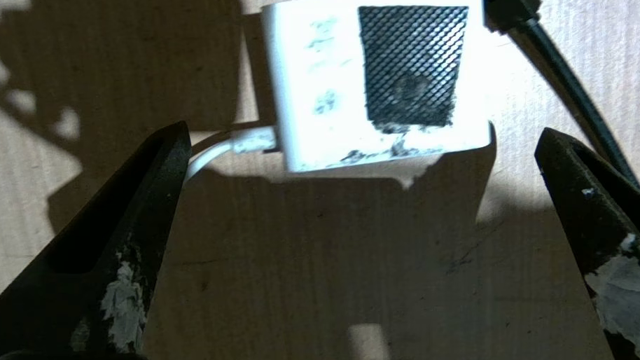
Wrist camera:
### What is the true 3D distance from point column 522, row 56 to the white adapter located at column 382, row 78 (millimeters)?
roughly 59 millimetres

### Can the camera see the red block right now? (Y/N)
N

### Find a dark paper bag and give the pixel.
This image doesn't seem to have a dark paper bag in it.

